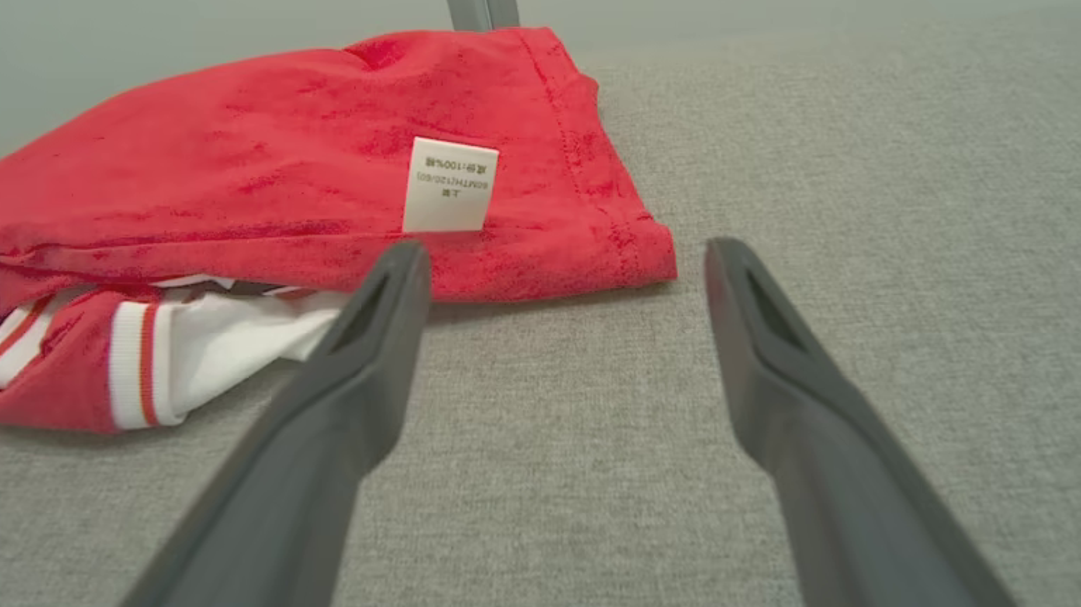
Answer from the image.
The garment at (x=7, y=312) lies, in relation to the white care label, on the left side of it in the image.
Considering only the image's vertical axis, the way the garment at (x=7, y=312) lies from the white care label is down.
